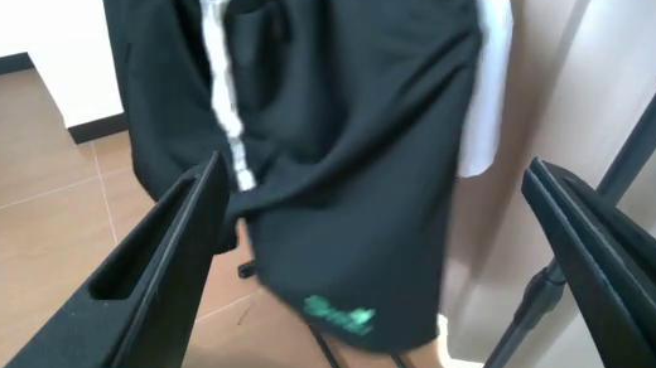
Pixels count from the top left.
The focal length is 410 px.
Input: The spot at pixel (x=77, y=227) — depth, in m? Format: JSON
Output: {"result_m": 1.47}
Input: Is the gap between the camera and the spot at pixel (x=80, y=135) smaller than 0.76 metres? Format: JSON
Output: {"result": false}
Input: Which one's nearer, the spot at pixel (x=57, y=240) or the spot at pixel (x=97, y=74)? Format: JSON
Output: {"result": "spot at pixel (x=57, y=240)"}
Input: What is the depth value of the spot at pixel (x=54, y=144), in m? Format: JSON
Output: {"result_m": 1.79}
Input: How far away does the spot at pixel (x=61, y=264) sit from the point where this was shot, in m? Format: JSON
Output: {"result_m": 1.36}
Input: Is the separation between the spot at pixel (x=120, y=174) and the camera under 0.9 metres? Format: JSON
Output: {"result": false}
